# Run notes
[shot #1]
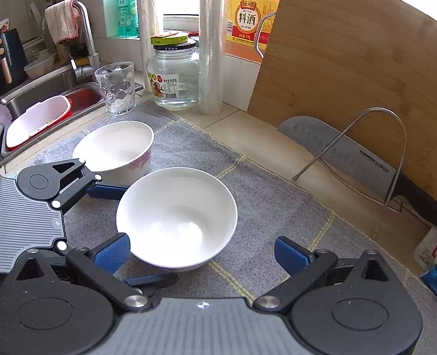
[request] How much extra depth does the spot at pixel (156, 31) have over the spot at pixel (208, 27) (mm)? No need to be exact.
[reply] About 87 mm.
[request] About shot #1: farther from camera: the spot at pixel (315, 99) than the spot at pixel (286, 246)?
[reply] yes
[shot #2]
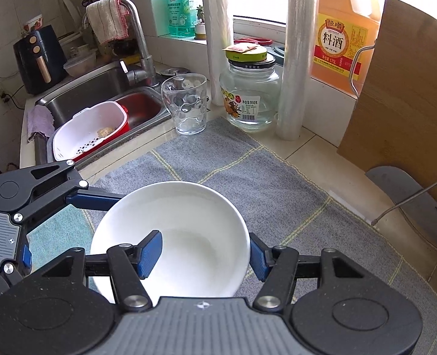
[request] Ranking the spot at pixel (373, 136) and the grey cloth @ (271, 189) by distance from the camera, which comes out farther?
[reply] The grey cloth @ (271, 189).
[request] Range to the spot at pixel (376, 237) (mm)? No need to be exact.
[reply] Depth: 257 mm.
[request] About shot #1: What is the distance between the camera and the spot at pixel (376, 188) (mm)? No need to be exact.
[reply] 239 mm, roughly.
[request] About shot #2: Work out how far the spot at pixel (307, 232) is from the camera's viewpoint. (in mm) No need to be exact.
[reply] Close to 275 mm.
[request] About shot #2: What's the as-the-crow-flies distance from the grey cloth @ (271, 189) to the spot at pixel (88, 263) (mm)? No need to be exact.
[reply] Close to 279 mm.
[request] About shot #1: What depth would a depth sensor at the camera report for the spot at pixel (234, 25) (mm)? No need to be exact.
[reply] Roughly 353 mm from the viewpoint.
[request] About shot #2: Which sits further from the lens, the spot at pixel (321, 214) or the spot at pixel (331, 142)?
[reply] I think the spot at pixel (331, 142).
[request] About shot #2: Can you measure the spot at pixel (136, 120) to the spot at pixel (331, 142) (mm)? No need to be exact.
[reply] It comes to 472 mm.
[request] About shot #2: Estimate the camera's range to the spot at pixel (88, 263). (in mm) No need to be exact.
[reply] Around 80 mm.
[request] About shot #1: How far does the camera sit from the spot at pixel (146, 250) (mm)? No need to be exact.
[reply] Roughly 192 mm.
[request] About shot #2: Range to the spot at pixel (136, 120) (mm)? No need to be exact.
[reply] Its depth is about 558 mm.
